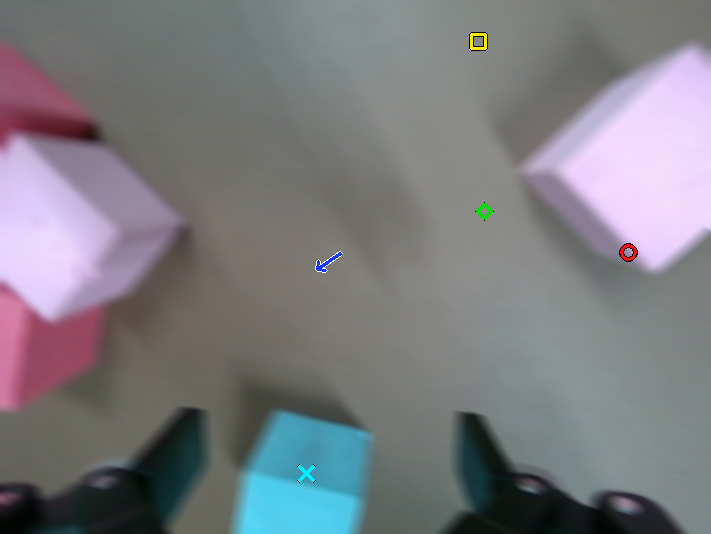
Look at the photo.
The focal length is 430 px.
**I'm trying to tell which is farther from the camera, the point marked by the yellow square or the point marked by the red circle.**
the point marked by the yellow square

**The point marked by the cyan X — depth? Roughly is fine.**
22 centimeters

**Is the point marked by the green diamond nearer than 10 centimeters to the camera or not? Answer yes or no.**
no

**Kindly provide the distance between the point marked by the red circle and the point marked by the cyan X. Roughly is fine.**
18 centimeters

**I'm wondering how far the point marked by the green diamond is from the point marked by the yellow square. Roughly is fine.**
9 centimeters

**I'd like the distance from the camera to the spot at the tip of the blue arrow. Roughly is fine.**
25 centimeters

